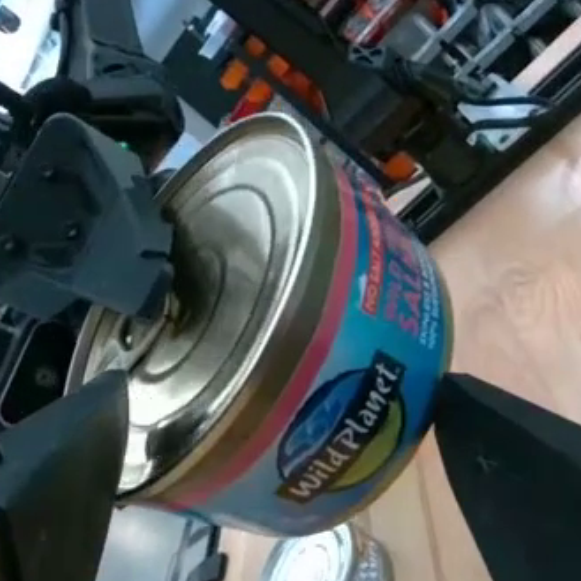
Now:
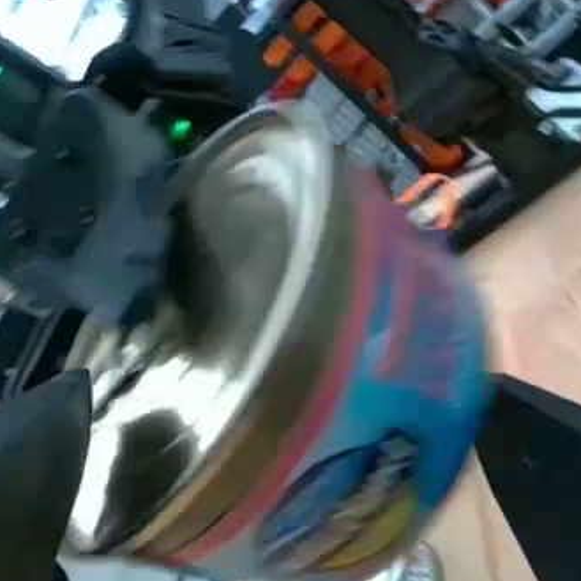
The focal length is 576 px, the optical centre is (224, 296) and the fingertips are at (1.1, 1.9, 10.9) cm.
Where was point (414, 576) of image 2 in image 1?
[362, 572]
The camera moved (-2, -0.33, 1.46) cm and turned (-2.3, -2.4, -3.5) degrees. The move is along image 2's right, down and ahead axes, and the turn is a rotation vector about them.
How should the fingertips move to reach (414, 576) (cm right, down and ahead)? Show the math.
Match in image 1: (362, 572)
Lens distortion: small
Corrected for the turn = (362, 572) rotated by (2.3, 2.4, 3.5) degrees = (369, 555)
Disparity in x = 369 − 414 = -45 px
Pixels from centre = 369 − 224 = 145 px
Depth = (focal length × move right − pixels from centre × move ahead) ÷ disparity = (576 × (-2) − 145 × 1.46) ÷ (-45) = (-1152 − 211.7) ÷ (-45) = -1363.7 ÷ (-45) = 30.3 cm
Right of the camera ≈ 10.1 cm
Down from the camera ≈ 14.9 cm
From the fingertips = (right, down, depth) − fingertips = (10.1, 14.9, 30.3) − (1.1, 1.9, 10.9) = (9.0, 13.0, 19.4) cm
Between the fingers? no
